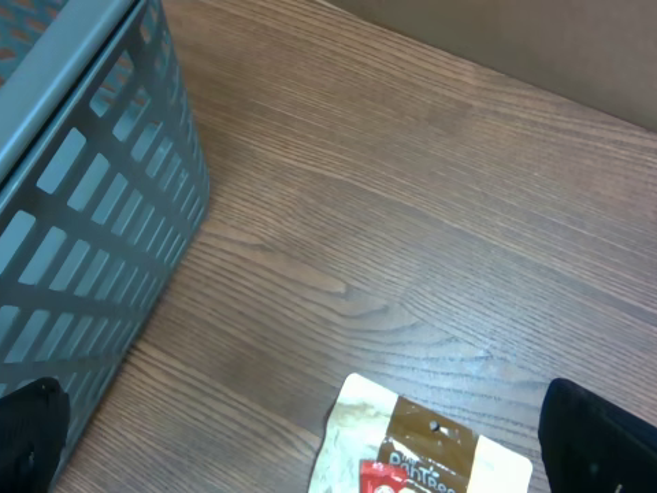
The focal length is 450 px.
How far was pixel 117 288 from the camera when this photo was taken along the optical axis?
0.264 m

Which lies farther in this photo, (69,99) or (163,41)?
(163,41)

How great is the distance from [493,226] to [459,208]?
0.110ft

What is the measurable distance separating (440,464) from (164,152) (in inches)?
11.94

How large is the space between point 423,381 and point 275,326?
0.428 feet

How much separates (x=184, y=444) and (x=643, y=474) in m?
0.353

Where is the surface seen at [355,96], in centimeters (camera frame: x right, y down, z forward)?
(2.6, -14.6, 43.7)

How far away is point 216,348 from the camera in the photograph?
373 mm

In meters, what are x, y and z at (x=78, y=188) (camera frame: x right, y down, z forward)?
(-0.108, -0.025, 0.184)

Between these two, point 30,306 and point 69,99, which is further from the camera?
point 30,306

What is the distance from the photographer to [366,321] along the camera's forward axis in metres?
0.382

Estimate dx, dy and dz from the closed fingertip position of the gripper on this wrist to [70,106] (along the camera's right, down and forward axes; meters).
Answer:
(-0.075, -0.079, 0.041)

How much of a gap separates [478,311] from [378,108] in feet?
0.688

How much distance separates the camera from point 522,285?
1.289 ft

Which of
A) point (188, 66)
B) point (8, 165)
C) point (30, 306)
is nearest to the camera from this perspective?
point (8, 165)

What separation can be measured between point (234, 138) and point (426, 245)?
0.674 ft

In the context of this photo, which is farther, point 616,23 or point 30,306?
point 616,23

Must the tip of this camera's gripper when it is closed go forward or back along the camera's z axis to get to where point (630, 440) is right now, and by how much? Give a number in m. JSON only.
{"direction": "back", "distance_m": 0.023}

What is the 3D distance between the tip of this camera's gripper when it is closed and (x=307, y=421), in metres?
0.287

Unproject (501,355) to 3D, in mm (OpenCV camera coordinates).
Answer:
(143, 90, 377)

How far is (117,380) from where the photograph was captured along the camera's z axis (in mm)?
364

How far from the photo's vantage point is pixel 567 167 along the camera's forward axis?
16.60 inches

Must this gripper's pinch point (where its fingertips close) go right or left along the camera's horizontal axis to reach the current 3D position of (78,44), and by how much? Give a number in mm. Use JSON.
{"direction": "left", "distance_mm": 70}

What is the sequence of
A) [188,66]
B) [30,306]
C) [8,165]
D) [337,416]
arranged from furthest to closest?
1. [188,66]
2. [337,416]
3. [30,306]
4. [8,165]

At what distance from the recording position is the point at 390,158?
1.381 feet

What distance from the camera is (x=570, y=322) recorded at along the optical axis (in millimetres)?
386

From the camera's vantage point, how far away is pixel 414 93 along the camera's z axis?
0.439m
